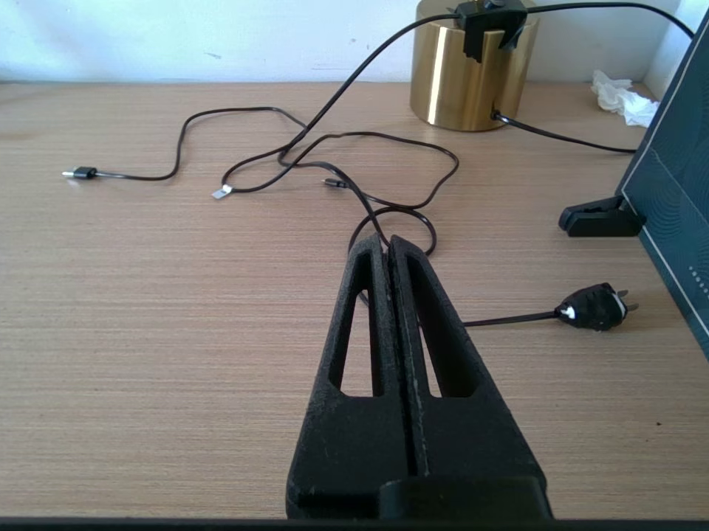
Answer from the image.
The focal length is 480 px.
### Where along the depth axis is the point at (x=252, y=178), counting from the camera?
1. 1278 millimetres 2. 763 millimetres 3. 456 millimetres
3

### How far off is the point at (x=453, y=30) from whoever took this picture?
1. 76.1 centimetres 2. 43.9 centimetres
2

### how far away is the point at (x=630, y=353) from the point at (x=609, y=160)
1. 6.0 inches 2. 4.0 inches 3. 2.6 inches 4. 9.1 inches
4

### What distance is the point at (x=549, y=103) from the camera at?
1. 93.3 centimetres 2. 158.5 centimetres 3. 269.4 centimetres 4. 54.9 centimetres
4

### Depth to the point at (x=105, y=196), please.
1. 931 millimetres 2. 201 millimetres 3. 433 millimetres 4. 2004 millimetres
3

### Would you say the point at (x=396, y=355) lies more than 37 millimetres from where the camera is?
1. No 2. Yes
2

